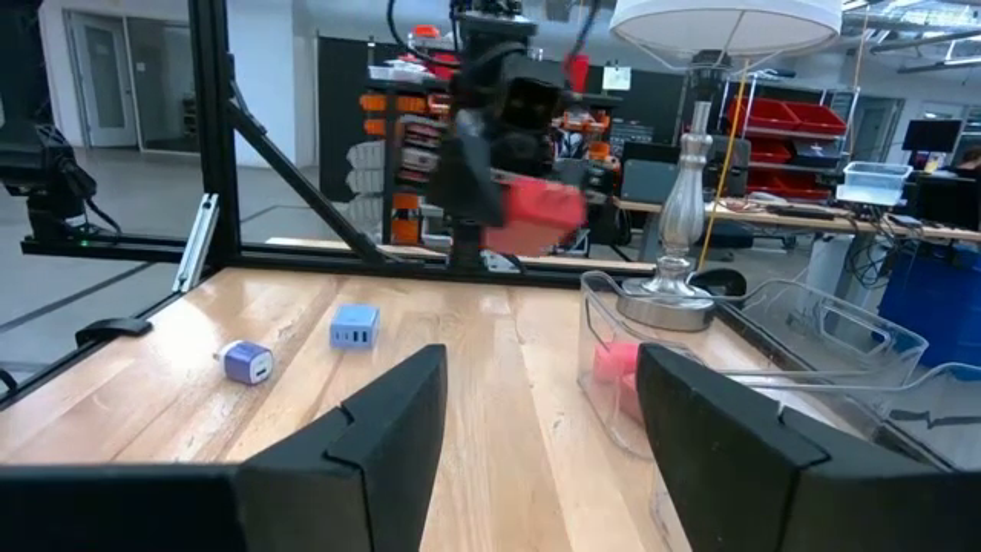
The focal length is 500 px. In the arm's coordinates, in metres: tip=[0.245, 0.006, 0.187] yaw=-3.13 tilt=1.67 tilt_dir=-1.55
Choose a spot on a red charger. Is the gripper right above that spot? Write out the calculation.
Red charger: at (543, 204)
Where the gripper would land: below the image
Gap right in the image ~ 0.022 m
Gap up in the image ~ 0.227 m
Image right, in the arm's axes = (cos(yaw), sin(yaw)) = (cos(-3.13), sin(-3.13)) = (-1.000, -0.012)
Image up, in the arm's axes = (-sin(yaw), cos(yaw)) = (0.012, -1.000)
Move = gap right * image right + gap up * image up = 0.022 * (-1.000, -0.012) + 0.227 * (0.012, -1.000) = (-0.019, -0.227) m
Target = tip + move = (0.245, 0.006) + (-0.019, -0.227) = (0.226, -0.221) m
Length of the move = sqrt((-0.019)**2 + (-0.227)**2) = 0.228 m
Lined up (within 0.02 m)? 0.228 >= 0.02, so no
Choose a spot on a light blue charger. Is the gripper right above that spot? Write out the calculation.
Light blue charger: at (356, 322)
Where the gripper would land: below the image
Gap right in the image ~ -0.144 m
Gap up in the image ~ 0.388 m
Image right, in the arm's axes = (cos(yaw), sin(yaw)) = (cos(-3.13), sin(-3.13)) = (-1.000, -0.012)
Image up, in the arm's axes = (-sin(yaw), cos(yaw)) = (0.012, -1.000)
Move = gap right * image right + gap up * image up = -0.144 * (-1.000, -0.012) + 0.388 * (0.012, -1.000) = (0.149, -0.386) m
Target = tip + move = (0.245, 0.006) + (0.149, -0.386) = (0.394, -0.380) m
Length of the move = sqrt(0.149**2 + (-0.386)**2) = 0.414 m
Lined up (within 0.02 m)? 0.414 >= 0.02, so no
